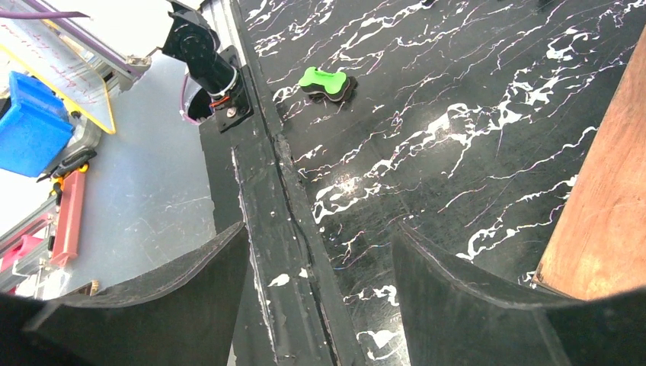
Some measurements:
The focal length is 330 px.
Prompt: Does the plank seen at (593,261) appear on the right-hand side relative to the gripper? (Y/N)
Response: Y

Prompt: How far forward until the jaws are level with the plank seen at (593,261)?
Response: Something like 3.4 centimeters.

